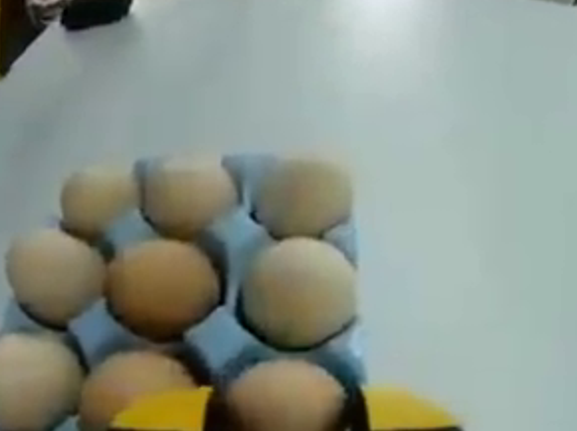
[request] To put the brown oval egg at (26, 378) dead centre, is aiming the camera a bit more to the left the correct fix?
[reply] yes
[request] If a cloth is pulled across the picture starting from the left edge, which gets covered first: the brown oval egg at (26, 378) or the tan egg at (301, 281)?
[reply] the brown oval egg
